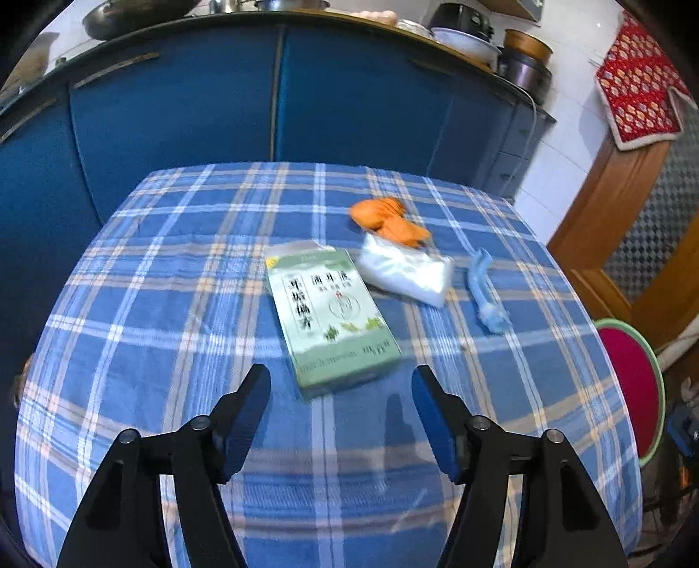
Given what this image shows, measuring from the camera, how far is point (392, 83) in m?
0.45

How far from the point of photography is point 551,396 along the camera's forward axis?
154 mm

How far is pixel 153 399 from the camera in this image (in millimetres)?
122

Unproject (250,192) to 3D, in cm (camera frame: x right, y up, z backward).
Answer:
(-10.2, 11.7, -26.8)

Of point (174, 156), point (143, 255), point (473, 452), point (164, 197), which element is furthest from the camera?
point (174, 156)

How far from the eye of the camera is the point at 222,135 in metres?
0.39

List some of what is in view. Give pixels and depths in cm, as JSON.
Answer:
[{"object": "pale blue wrapper", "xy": [483, 291], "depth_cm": 20.2}, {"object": "checked tablecloth", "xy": [175, 306], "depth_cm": 16.4}, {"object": "green box", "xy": [332, 323], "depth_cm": 14.0}, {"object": "white plastic packet", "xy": [406, 271], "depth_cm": 18.1}]

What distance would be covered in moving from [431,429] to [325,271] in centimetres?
10.9

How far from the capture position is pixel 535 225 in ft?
3.63

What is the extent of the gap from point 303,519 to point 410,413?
84 millimetres

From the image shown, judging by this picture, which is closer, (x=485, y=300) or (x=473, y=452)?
(x=473, y=452)

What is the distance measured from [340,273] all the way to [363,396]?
74 millimetres

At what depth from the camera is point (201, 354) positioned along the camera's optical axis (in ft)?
0.48

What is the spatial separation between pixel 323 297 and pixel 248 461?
9.9 centimetres

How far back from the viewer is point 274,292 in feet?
0.49

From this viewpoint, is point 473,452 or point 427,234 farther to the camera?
point 427,234

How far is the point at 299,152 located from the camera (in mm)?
498

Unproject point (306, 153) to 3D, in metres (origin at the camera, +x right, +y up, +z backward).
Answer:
(-0.079, 0.306, -0.508)
